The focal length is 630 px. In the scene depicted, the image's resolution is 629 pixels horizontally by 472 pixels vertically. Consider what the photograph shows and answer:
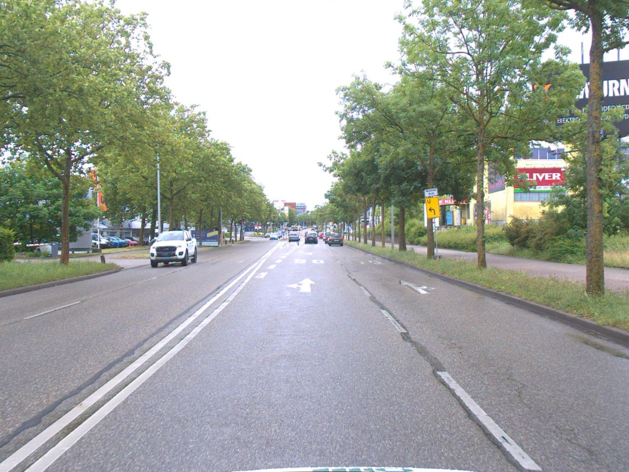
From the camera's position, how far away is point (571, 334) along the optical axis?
1009cm

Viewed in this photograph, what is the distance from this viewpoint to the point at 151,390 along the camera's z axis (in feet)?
20.9

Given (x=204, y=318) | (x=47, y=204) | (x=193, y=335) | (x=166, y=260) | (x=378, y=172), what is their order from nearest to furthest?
(x=193, y=335), (x=204, y=318), (x=166, y=260), (x=378, y=172), (x=47, y=204)

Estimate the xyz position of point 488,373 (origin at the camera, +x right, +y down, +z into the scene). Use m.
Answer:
(1.99, 1.50, 7.23)

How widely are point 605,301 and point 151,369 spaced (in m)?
8.47

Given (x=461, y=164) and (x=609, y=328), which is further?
(x=461, y=164)

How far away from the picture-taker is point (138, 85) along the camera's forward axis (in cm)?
2775

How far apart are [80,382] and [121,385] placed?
1.52ft

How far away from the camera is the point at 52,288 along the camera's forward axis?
2191 centimetres

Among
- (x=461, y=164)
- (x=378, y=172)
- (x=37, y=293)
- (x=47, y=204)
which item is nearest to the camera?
(x=37, y=293)

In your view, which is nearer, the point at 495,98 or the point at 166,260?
the point at 495,98

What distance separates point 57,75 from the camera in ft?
60.9

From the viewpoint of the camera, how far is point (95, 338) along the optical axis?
9.70 m

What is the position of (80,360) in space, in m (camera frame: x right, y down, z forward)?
(-2.91, 1.47, 7.98)

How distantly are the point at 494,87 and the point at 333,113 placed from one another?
972cm

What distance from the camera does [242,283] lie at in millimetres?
19552

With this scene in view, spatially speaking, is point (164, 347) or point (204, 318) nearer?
point (164, 347)

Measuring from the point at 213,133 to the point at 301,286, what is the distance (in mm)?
47931

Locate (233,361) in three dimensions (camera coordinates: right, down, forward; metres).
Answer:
(-0.98, 1.45, 7.75)

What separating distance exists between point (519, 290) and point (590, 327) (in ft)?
15.4

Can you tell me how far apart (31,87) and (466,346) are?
1467cm

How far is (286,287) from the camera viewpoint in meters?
18.3

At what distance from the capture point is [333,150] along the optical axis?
6755 cm
